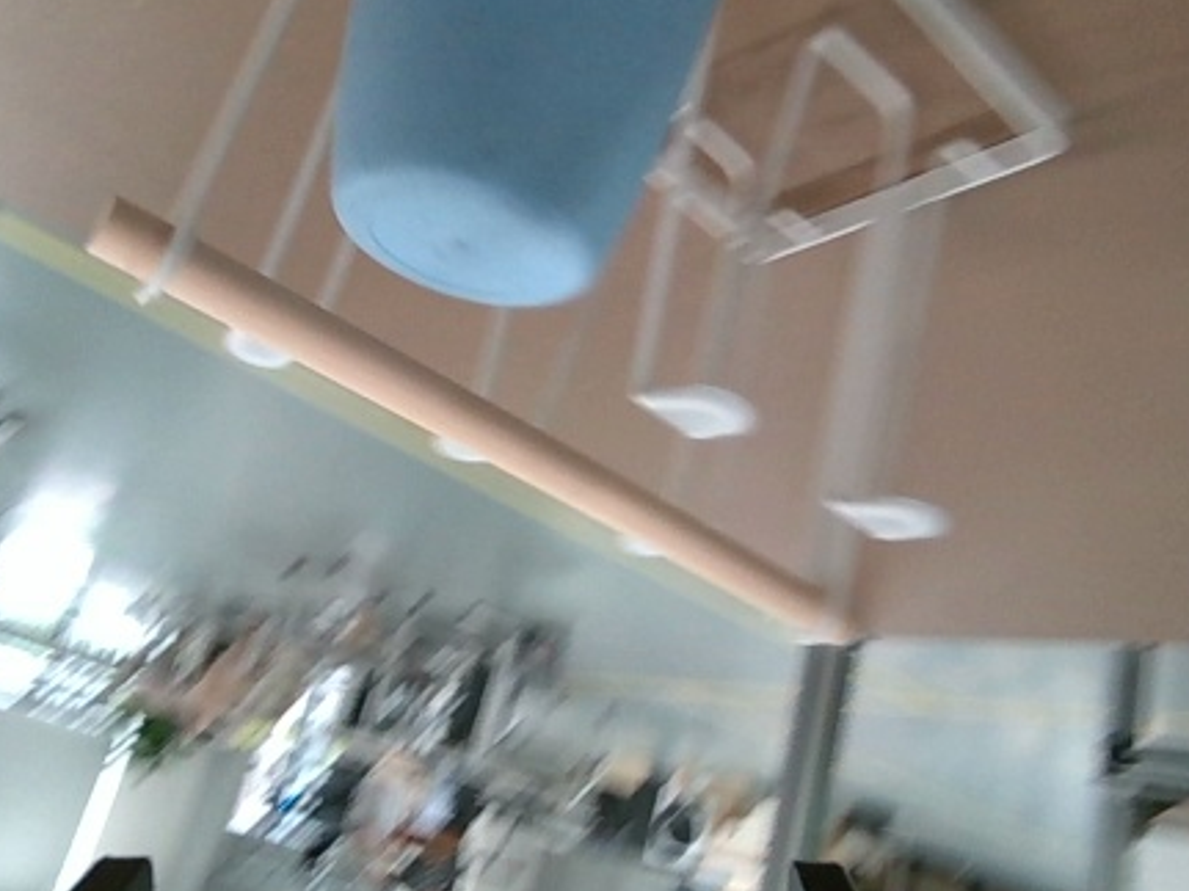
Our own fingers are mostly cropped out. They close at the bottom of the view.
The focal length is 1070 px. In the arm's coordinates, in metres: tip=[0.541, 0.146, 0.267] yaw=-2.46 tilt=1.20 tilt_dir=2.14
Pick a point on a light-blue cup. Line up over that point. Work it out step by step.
Light-blue cup: at (522, 20)
Spot straight below the gripper: above the image
Error right in the image ~ -0.037 m
Error up in the image ~ 0.003 m
Image right, in the arm's axes = (cos(yaw), sin(yaw)) = (cos(-2.46), sin(-2.46)) = (-0.777, -0.630)
Image up, in the arm's axes = (-sin(yaw), cos(yaw)) = (0.630, -0.777)
Move = error right * image right + error up * image up = -0.037 * (-0.777, -0.630) + 0.003 * (0.630, -0.777) = (0.031, 0.021) m
Target = tip + move = (0.541, 0.146) + (0.031, 0.021) = (0.572, 0.167) m
Distance to move = sqrt(0.031**2 + 0.021**2) = 0.037 m
Lined up before moving (within 0.02 m)? 0.037 >= 0.02, so no
